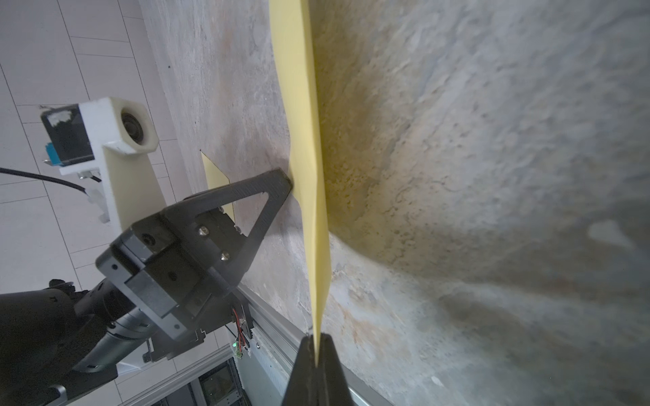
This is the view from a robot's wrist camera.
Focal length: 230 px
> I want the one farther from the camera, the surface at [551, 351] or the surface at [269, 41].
the surface at [269, 41]
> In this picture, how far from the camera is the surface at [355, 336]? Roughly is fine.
144 millimetres
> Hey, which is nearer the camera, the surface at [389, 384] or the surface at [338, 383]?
the surface at [338, 383]
